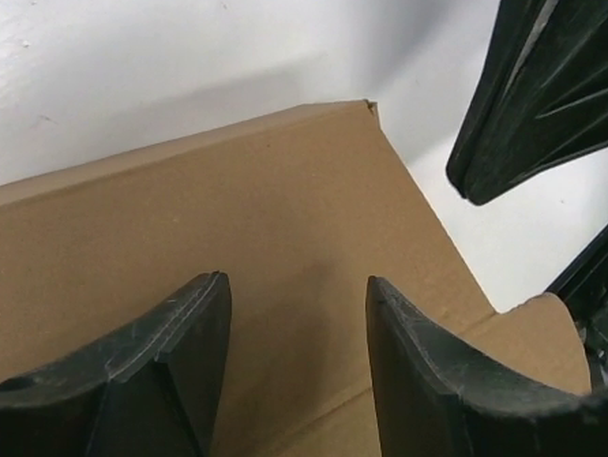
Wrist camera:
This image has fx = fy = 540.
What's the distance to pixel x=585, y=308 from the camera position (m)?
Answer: 0.403
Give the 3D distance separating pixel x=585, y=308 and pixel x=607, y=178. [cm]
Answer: 10.1
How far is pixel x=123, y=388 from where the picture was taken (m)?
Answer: 0.073
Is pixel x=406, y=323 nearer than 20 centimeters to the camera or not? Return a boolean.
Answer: True
